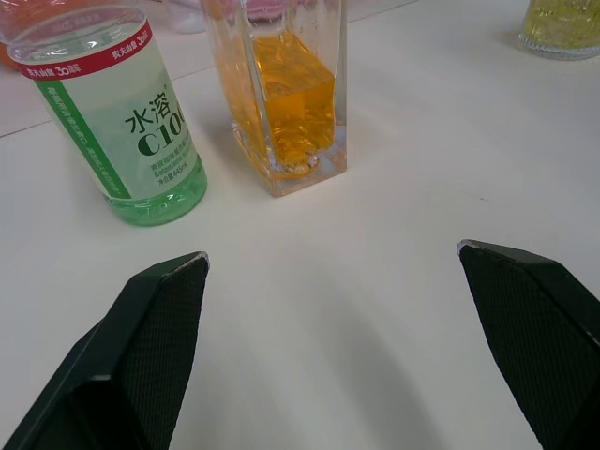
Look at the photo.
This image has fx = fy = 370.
**Question:** Is the camera closer to the spot at pixel (537, 49) than to the spot at pixel (280, 96)? Return a boolean.
**Answer:** False

**Question:** Is the camera closer to the juice bottle at (123, 113) than to the spot at pixel (280, 221)? Return a boolean.
**Answer:** True

**Question:** Is the camera closer to the spot at pixel (523, 310) than to the spot at pixel (289, 269)? Return a boolean.
**Answer:** True

**Question:** Is the camera closer to the spot at pixel (313, 142) than to the spot at pixel (532, 314)? Return a boolean.
**Answer:** False

